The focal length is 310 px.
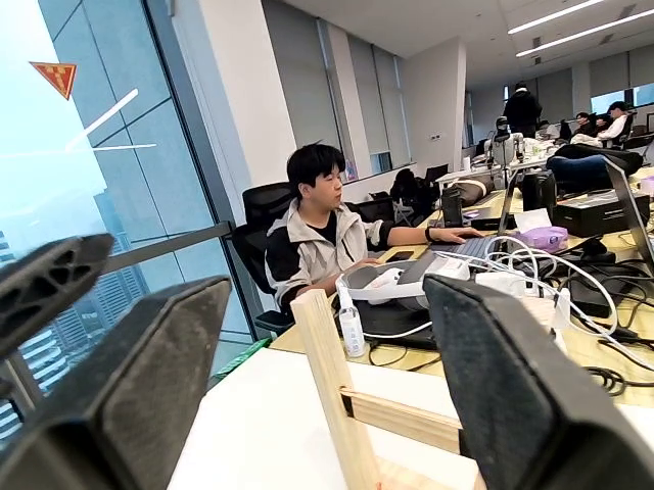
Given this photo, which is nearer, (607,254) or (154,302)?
(154,302)

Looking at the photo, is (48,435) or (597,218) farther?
(597,218)

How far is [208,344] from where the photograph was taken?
0.086 meters

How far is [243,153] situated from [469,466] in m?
1.658

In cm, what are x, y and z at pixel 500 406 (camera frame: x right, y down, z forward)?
(3.4, 2.9, 6.2)

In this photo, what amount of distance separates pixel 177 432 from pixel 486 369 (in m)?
0.070

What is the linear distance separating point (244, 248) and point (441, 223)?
90.7 cm

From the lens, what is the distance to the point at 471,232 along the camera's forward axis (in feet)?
3.901

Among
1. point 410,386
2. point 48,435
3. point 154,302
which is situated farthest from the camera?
point 410,386

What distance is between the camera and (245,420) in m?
0.499

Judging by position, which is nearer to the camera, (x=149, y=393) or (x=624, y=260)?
(x=149, y=393)

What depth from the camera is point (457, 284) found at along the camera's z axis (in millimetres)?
83

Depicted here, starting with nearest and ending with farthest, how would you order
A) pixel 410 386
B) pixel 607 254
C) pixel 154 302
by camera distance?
pixel 154 302 < pixel 410 386 < pixel 607 254

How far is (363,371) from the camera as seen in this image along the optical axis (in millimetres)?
551

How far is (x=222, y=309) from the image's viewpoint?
95mm

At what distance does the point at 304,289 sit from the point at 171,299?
1090 mm

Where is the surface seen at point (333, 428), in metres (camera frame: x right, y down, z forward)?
(0.006, 0.156, 0.293)

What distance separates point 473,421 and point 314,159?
118.1cm

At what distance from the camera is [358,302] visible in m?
0.797

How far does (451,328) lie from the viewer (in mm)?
82

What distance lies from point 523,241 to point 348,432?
2.855ft

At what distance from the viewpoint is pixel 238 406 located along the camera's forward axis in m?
0.535

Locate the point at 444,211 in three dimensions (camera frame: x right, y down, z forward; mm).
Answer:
(520, -230, 1381)
